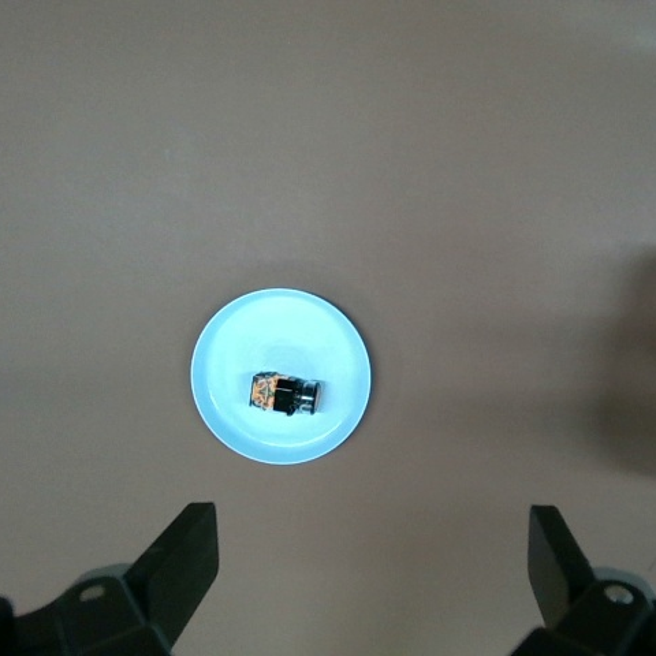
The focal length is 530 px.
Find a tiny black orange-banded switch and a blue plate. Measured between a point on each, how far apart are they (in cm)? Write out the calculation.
Tiny black orange-banded switch: pixel (279, 392), depth: about 53.7 cm
Blue plate: pixel (284, 331), depth: about 55.7 cm
Offset across the image: about 6.2 cm
Depth offset = 55.7 - 53.7 = 2.0 cm
Straight-line distance = sqrt(offset across the image^2 + depth offset^2) = sqrt(6.2^2 + 2.0^2) = 6.5 cm
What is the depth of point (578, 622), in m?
0.095
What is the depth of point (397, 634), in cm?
60.7
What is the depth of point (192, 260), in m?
0.549
